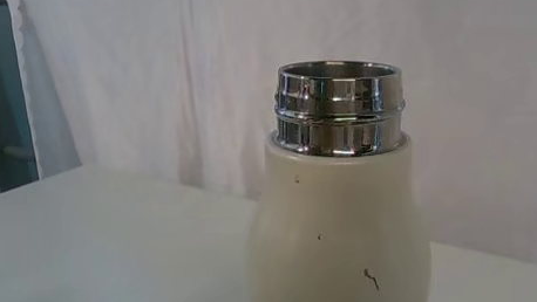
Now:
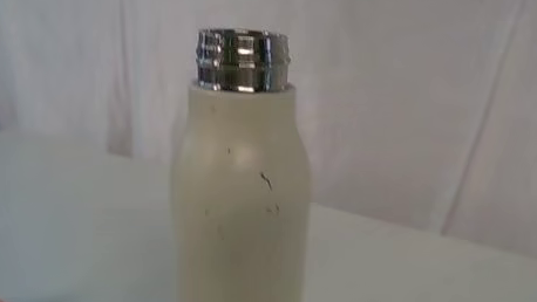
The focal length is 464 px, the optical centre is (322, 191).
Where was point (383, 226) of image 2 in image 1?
[483, 258]
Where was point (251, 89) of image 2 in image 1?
[351, 152]
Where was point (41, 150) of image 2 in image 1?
[115, 184]
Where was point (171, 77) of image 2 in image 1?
[239, 102]
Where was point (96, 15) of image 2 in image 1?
[162, 44]
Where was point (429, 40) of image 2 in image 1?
[529, 39]
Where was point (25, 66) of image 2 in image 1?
[98, 100]
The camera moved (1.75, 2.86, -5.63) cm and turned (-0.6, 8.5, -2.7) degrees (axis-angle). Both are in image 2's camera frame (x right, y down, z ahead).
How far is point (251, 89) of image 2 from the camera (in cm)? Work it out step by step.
Match in image 1: (351, 152)
Lens distortion: small
Corrected for the turn = (351, 152) rotated by (0.6, -8.5, 2.7) degrees = (284, 147)
Disparity in y = 147 - 89 = 58 px
Pixels from centre = 147 - 191 = -44 px
Depth = (focal length × move down - pixels from centre × move ahead) / disparity = (464 × 2.86 - (-44) × (-5.63)) / 58 = (1327.04 - 247.72) / 58 = 1079.32 / 58 = 18.6 cm
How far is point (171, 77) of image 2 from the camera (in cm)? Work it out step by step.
Match in image 1: (239, 102)
Lens distortion: small
Corrected for the turn = (239, 102) rotated by (0.6, -8.5, 2.7) degrees = (170, 88)
Disparity in y = 88 - 77 = 11 px
Pixels from centre = 88 - 191 = -103 px
Depth = (focal length × move down - pixels from centre × move ahead) / disparity = (464 × 2.86 - (-103) × (-5.63)) / 11 = (1327.04 - 579.89) / 11 = 747.15 / 11 = 67.9 cm
